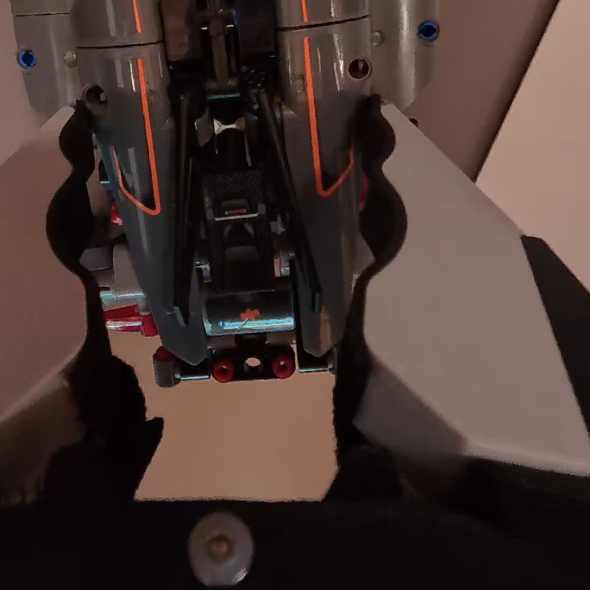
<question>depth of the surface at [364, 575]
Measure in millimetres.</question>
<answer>56 mm.</answer>
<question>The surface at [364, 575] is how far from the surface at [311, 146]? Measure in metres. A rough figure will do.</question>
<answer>0.09 m.</answer>
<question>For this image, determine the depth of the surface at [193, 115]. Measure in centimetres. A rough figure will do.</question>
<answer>12 cm.</answer>
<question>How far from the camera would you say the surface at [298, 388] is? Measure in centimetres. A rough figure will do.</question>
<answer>26 cm.</answer>
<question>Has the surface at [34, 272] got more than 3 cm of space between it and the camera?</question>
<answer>Yes.</answer>
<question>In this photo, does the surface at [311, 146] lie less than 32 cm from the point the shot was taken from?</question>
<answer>Yes.</answer>
